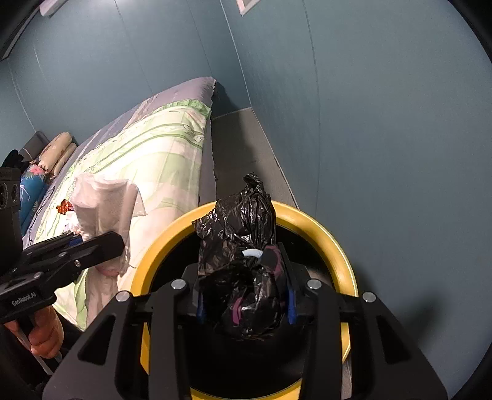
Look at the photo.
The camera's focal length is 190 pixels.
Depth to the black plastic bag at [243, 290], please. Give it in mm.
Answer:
83mm.
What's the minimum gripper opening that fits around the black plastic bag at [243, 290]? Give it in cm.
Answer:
4.3cm.
